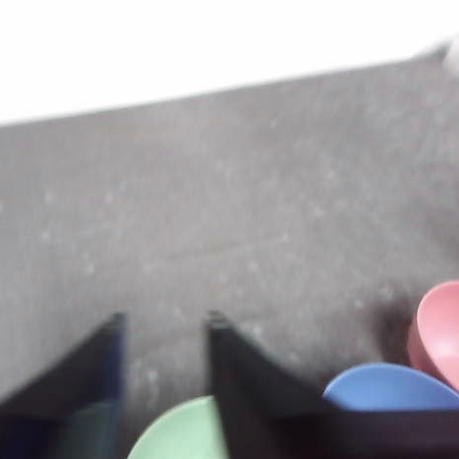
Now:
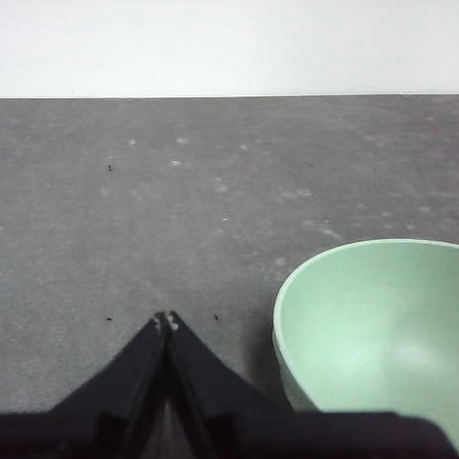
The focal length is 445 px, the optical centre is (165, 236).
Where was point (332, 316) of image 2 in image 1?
[166, 452]
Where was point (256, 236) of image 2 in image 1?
hidden
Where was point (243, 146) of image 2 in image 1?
[107, 200]
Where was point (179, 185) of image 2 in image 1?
[51, 271]
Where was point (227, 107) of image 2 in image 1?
[91, 134]
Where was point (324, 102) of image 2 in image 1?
[182, 114]
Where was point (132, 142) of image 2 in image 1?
[1, 209]
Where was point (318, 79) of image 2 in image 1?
[175, 86]
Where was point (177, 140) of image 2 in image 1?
[45, 199]
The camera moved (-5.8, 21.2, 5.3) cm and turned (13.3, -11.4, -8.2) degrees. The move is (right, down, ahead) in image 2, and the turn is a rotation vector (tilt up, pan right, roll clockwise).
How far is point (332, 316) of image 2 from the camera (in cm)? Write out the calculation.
Match in image 1: (166, 452)
Lens distortion: small
With the camera's turn undone = (166, 452) rotated by (-13.3, 11.4, 8.2) degrees = (218, 608)
Shift in y = 608 - 316 = 292 px
Pixels from centre = 608 - 236 = 372 px
Depth = (focal length * move down - pixels from centre * move ahead) / shift = (445 * 21.2 - 372 * 5.3) / 292 = (9434 - 1971.6) / 292 = 7462.4 / 292 = 25.6 cm
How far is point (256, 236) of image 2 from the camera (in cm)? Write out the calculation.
Match in image 1: hidden, so can't triangulate
Estimated depth ~ 39.9 cm
